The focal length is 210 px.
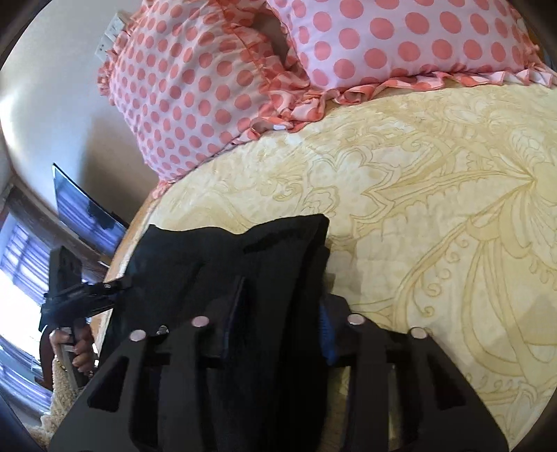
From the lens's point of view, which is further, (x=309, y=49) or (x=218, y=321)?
(x=309, y=49)

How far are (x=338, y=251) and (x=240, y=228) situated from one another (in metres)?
0.109

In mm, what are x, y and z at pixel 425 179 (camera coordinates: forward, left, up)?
(121, -101, 33)

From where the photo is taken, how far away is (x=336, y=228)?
0.146 metres

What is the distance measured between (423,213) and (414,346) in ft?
0.277

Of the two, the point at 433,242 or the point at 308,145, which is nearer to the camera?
the point at 433,242

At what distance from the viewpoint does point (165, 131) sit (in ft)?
1.252

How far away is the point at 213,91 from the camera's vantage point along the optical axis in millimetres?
300

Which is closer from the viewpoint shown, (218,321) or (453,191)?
(218,321)

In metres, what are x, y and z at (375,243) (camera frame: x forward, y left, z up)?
(0.122, -0.059, -0.010)

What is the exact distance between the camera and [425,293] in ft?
0.288

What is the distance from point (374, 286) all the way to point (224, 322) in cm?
8.1

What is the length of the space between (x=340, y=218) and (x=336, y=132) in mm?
114

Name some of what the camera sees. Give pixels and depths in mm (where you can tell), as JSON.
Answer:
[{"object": "dark screen", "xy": [83, 212]}, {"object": "pants", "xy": [226, 250]}, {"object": "pillows", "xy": [208, 87], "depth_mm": 297}]

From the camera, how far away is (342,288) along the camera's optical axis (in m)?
0.119

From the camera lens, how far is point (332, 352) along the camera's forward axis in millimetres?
66

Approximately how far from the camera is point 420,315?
84mm

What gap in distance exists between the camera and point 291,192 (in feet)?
0.639
